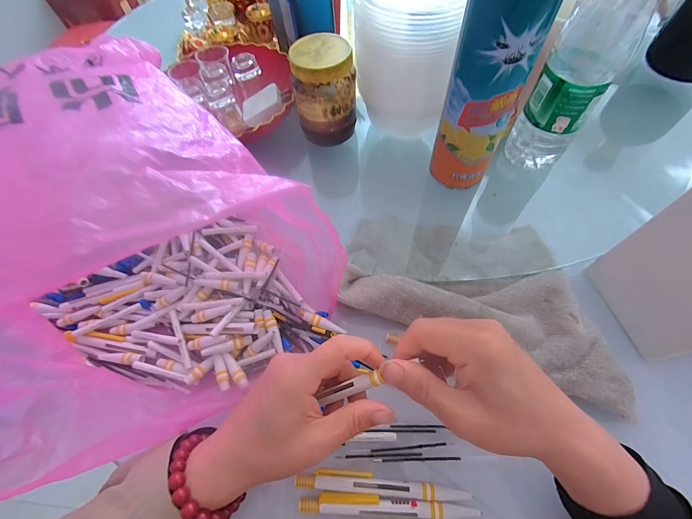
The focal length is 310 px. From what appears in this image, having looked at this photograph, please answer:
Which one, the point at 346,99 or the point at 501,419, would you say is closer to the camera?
the point at 501,419

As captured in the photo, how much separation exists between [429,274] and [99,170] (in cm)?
27.8

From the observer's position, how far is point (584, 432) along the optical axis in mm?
183

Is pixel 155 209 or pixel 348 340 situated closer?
pixel 155 209

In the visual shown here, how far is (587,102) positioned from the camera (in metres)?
0.29

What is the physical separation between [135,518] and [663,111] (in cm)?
82.3

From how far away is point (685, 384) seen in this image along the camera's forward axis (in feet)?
0.91

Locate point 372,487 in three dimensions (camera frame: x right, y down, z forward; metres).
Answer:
(0.022, 0.183, 0.250)

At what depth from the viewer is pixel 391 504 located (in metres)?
0.24

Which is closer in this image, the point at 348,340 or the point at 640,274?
the point at 348,340

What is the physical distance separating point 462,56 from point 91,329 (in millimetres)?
438

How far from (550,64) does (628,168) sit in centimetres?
43.7

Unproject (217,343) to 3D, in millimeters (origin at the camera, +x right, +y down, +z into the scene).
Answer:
(-120, 78, 291)

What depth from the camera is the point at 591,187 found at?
640 mm

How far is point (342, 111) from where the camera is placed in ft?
1.21

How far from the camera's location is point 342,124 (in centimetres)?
38.8

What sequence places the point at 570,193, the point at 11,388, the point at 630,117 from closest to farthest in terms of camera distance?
the point at 11,388 → the point at 630,117 → the point at 570,193

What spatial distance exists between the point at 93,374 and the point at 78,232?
0.602 ft

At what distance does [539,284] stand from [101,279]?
18.57 inches

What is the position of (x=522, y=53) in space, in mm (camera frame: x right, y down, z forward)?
(132, -154, 232)

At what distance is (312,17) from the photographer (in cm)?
39.5

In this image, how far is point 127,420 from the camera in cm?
24.2

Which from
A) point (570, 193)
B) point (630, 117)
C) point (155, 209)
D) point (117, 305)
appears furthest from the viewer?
point (570, 193)
